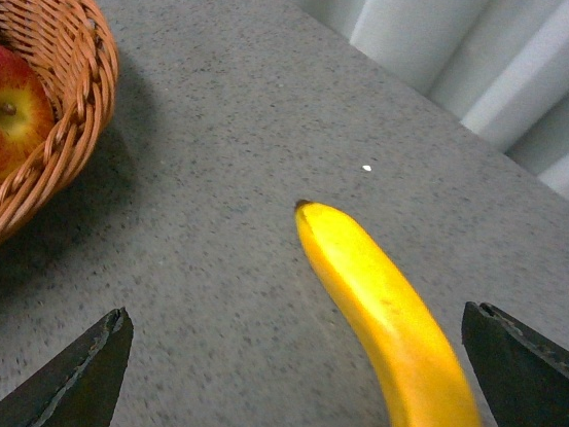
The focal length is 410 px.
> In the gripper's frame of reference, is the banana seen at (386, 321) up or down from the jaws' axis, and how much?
Down 7.1 centimeters
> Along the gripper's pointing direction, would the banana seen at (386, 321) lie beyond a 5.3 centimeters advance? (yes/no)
Yes
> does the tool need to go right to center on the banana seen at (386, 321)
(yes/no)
Yes
